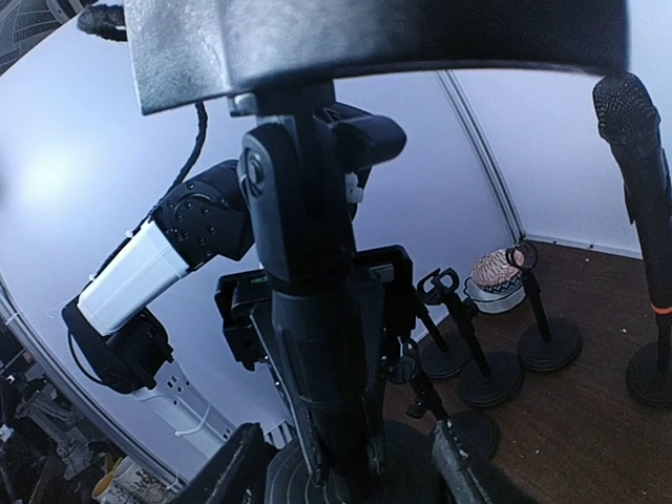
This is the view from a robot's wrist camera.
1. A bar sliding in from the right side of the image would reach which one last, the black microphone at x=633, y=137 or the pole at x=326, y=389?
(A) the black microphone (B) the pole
(B)
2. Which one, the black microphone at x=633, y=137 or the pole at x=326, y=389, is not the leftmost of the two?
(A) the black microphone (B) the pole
(A)
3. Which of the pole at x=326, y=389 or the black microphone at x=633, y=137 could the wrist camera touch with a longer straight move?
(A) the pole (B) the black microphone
(B)
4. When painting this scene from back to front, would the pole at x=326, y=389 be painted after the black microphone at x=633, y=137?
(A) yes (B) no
(A)
